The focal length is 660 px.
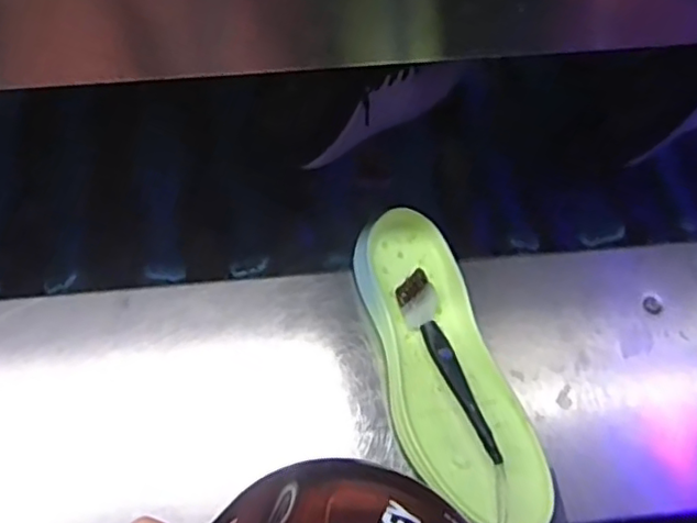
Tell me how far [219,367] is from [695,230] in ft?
1.75

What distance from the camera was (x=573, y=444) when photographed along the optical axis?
62.1 centimetres

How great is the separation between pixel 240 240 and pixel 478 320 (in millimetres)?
253

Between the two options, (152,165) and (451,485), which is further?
(152,165)

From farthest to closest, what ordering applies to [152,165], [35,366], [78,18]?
[152,165], [78,18], [35,366]

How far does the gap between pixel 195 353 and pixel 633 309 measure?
415 mm

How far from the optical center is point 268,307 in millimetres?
621

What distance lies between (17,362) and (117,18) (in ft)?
1.20

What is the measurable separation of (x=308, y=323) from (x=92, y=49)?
1.248 feet

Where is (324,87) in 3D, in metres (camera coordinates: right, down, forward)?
(-0.027, -0.180, 0.666)

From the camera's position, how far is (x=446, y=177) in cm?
79.5

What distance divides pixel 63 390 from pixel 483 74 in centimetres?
57.4

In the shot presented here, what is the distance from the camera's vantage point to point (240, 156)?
720 millimetres

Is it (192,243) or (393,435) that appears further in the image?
(192,243)

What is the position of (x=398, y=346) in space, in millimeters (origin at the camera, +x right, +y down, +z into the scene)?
(40, 73, 600)

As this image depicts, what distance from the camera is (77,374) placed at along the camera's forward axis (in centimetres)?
57.5

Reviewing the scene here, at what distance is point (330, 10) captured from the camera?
70.4 centimetres

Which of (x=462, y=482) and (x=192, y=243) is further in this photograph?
(x=192, y=243)

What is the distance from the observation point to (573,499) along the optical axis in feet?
1.98

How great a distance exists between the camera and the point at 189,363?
59.2cm

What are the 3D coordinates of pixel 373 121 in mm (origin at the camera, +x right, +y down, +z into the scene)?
(23, -147, 687)

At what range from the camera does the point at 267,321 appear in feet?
2.02

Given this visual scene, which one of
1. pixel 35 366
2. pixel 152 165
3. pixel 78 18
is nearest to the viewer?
pixel 35 366
